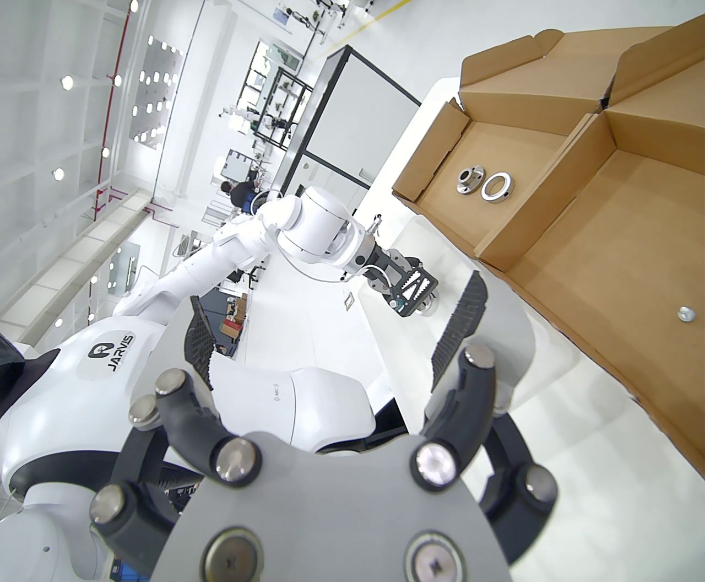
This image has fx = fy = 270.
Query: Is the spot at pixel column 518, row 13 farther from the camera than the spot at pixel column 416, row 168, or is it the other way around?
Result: the spot at pixel column 518, row 13
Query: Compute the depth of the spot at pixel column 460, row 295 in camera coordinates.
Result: approx. 437mm
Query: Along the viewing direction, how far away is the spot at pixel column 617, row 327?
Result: approx. 248mm
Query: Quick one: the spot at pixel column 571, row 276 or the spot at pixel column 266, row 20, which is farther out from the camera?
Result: the spot at pixel column 266, row 20
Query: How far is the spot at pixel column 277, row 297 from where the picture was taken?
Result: approx. 4113mm
